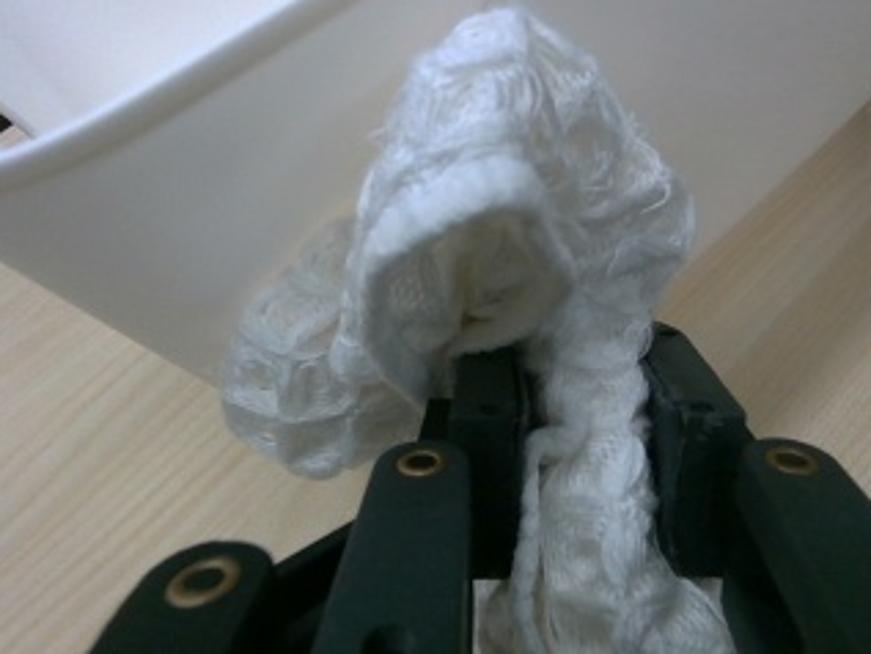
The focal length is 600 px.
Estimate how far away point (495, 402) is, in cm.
8.0
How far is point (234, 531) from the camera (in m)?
0.199
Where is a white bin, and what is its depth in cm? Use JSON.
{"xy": [196, 103], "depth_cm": 7.1}
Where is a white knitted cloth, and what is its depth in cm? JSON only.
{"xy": [515, 245], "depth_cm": 7.9}
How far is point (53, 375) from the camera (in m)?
0.250
